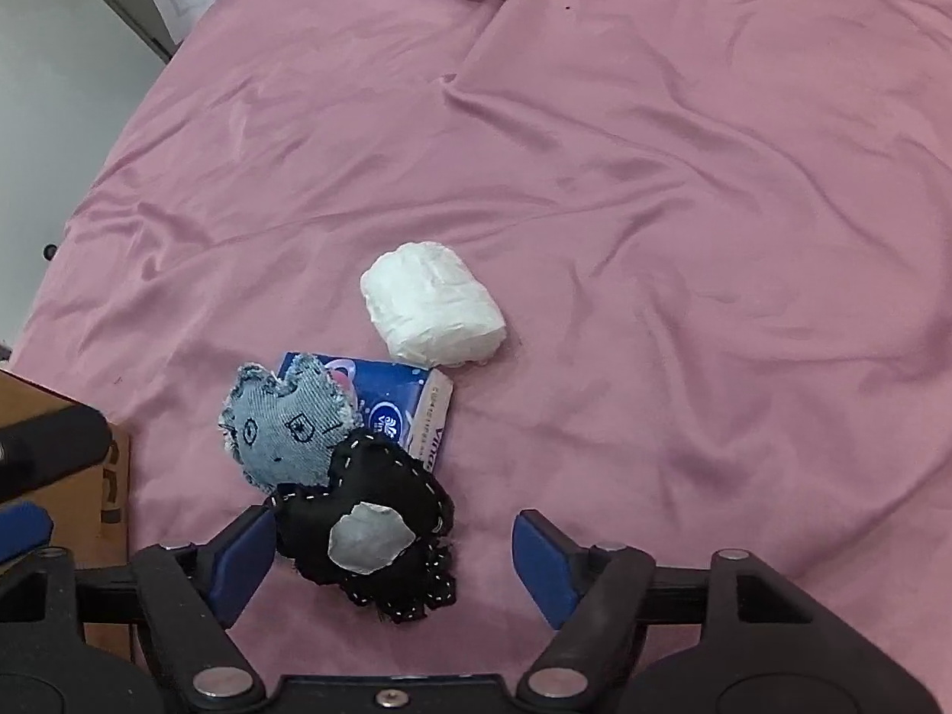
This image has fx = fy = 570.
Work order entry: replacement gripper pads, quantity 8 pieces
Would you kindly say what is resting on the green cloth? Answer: The cloth is pink, not green.
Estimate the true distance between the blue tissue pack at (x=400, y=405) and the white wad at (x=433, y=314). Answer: 3.3 cm.
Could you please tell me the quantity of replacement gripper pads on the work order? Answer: The work order lists 8 pieces.
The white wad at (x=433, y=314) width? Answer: 4.0 cm.
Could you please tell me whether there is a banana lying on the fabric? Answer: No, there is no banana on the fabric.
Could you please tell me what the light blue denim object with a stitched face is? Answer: A small handmade stuffed toy.
